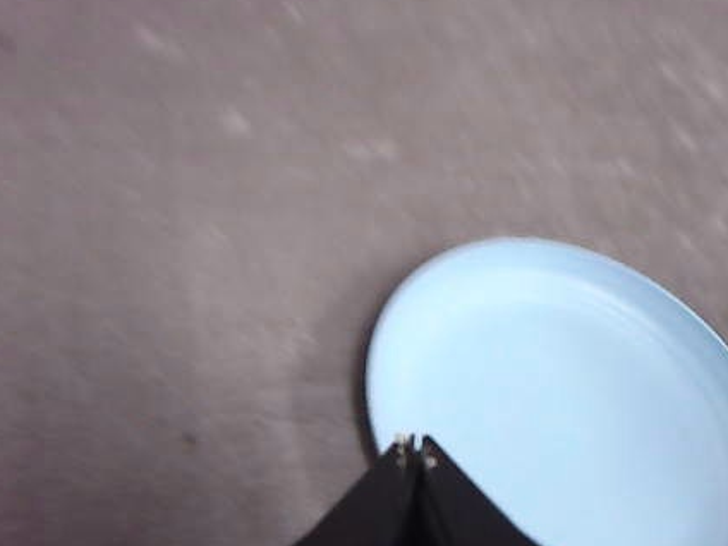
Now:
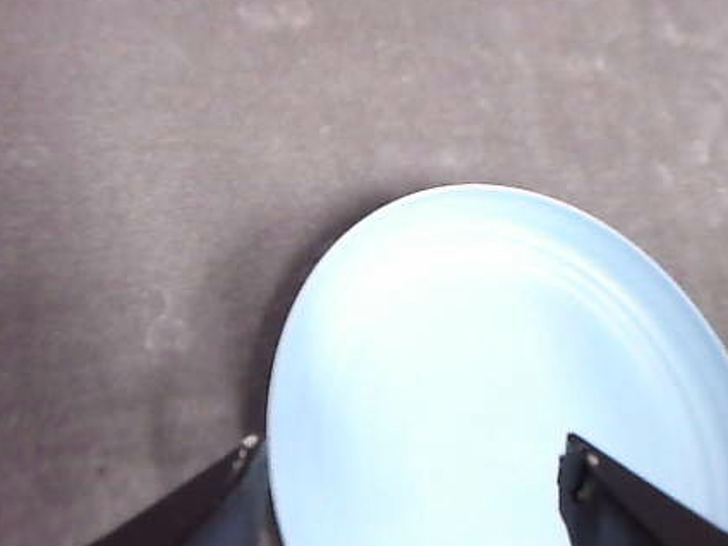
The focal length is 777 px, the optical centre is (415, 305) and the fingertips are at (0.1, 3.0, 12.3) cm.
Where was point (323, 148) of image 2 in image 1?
[406, 230]
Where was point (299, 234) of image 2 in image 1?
[387, 281]
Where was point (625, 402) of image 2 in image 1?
[655, 402]
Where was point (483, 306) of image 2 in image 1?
[530, 331]
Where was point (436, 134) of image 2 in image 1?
[491, 218]
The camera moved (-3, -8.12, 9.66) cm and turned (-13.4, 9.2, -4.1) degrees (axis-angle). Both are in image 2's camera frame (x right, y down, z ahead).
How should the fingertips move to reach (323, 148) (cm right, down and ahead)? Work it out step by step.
In image 1: (406, 230)
Lens distortion: small
Without the rotation = (406, 230) rotated by (13.4, -9.2, 4.1) degrees = (288, 31)
Parallax in y = 31 − 148 = -117 px
Pixels from centre = 31 − 305 = -274 px
Depth = (focal length × move down − pixels from centre × move ahead) ÷ parallax = (777 × (-8.12) − (-274) × 9.66) ÷ (-117) = (-6309.24 − (-2646.84)) ÷ (-117) = -3662.4 ÷ (-117) = 31.3 cm
Right of the camera = (x − centre x) × depth ÷ focal length = (323 − 415) × 31.3 ÷ 777 = -3.7 cm
Down from the camera = (y − centre y) × depth ÷ focal length = (148 − 305) × 31.3 ÷ 777 = -6.3 cm
Offset = (right, down, depth) − fingertips = (-3.7, -6.3, 31.3) − (0.1, 3.0, 12.3) = (-3.8, -9.3, 19.0) cm
Between the fingers? no
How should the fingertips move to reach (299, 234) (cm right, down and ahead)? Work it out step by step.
In image 1: (387, 281)
Lens distortion: small
Without the rotation = (387, 281) rotated by (13.4, -9.2, 4.1) degrees = (265, 85)
Parallax in y = 85 − 234 = -149 px
Pixels from centre = 85 − 305 = -220 px
Depth = (focal length × move down − pixels from centre × move ahead) ÷ parallax = (777 × (-8.12) − (-220) × 9.66) ÷ (-149) = (-6309.24 − (-2125.2)) ÷ (-149) = -4184.04 ÷ (-149) = 28.1 cm
Right of the camera = (x − centre x) × depth ÷ focal length = (299 − 415) × 28.1 ÷ 777 = -4.2 cm
Down from the camera = (y − centre y) × depth ÷ focal length = (234 − 305) × 28.1 ÷ 777 = -2.6 cm
Offset = (right, down, depth) − fingertips = (-4.2, -2.6, 28.1) − (0.1, 3.0, 12.3) = (-4.3, -5.6, 15.8) cm
Between the fingers? no
